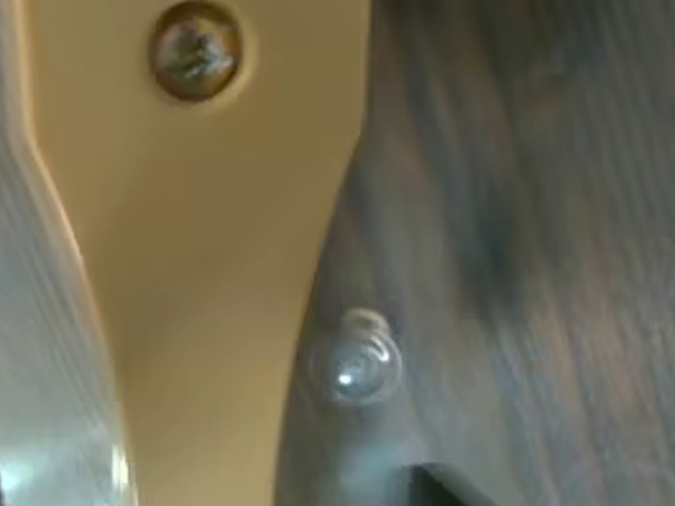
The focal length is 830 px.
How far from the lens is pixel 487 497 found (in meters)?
0.130

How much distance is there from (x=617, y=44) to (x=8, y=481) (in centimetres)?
11.2

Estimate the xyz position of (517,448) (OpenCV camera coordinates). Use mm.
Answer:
(25, 28, 127)

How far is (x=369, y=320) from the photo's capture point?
12.1cm

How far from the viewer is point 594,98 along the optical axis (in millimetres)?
110

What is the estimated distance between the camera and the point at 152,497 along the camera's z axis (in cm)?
7.7

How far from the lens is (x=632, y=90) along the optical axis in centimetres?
11.0

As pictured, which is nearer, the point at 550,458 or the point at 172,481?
the point at 172,481

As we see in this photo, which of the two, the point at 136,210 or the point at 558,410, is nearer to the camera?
the point at 136,210

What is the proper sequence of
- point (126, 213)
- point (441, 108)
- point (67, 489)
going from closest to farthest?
point (126, 213)
point (441, 108)
point (67, 489)

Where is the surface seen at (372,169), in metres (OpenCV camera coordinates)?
(0.004, -0.011, 0.114)

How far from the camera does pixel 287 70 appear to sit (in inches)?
2.43

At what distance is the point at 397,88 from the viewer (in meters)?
0.110

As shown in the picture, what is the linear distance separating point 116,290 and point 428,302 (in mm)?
62

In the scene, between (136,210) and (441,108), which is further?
(441,108)

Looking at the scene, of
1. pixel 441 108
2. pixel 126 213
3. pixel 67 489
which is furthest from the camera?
pixel 67 489

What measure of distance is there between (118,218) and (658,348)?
8.5 cm

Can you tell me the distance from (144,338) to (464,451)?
71mm

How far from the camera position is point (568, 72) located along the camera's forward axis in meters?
0.109

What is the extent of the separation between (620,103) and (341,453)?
63 mm

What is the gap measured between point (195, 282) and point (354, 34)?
23 millimetres

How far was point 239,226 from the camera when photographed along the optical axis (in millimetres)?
67

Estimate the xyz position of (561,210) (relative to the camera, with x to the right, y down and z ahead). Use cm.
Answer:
(2.9, -0.6, 11.5)
